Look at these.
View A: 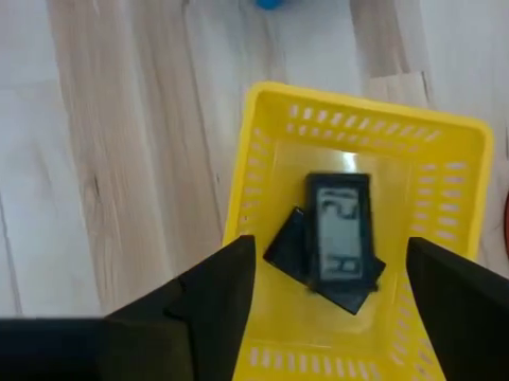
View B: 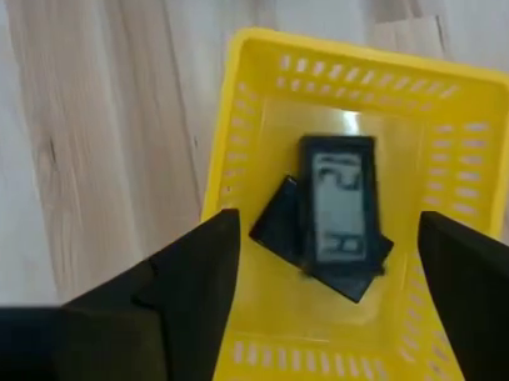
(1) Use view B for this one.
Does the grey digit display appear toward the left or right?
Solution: right
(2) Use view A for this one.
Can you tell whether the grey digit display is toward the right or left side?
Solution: right
